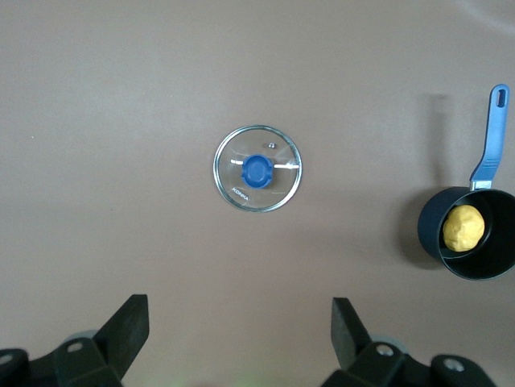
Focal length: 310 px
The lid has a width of 17.4 centimetres.
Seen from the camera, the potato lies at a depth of 57.5 centimetres.
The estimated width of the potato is 7.4 centimetres.
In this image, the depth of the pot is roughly 59.3 centimetres.
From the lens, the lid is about 56.7 centimetres away.
